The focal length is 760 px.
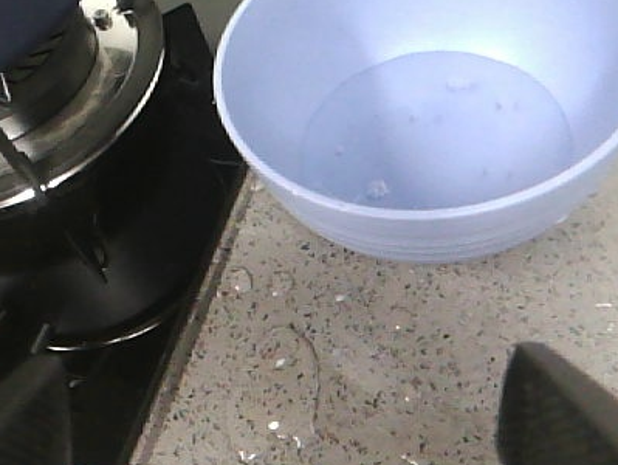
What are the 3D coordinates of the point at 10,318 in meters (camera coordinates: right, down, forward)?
(-0.120, 0.035, 0.306)

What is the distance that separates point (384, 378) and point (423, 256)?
51 mm

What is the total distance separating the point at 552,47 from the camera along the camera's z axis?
0.296m

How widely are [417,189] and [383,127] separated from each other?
3.7 cm

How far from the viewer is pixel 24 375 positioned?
104mm

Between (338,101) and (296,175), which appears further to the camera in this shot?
(338,101)

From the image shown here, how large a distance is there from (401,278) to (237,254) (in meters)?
0.068

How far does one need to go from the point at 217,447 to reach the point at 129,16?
0.229m

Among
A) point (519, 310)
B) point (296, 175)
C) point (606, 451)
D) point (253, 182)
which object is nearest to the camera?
point (606, 451)

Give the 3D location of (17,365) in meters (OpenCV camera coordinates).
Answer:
(-0.112, 0.051, 0.293)

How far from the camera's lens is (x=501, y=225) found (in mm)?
222

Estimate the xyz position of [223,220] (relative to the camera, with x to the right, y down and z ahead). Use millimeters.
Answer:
(-36, -5, 319)

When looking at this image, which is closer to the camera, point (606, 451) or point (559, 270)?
point (606, 451)

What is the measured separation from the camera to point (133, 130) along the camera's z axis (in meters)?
0.353

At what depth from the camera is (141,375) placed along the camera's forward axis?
0.281m

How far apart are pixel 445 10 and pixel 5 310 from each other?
0.224 metres

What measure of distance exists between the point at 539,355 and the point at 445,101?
0.229m

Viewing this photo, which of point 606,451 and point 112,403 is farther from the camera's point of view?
point 112,403

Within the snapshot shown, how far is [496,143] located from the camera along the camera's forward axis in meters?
0.304

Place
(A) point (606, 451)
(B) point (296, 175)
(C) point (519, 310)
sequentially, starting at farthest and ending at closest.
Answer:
(B) point (296, 175), (C) point (519, 310), (A) point (606, 451)

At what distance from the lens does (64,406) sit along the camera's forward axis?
11.0 cm

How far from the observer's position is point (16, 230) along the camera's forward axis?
1.090 feet

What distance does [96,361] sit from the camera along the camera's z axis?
11.33 inches
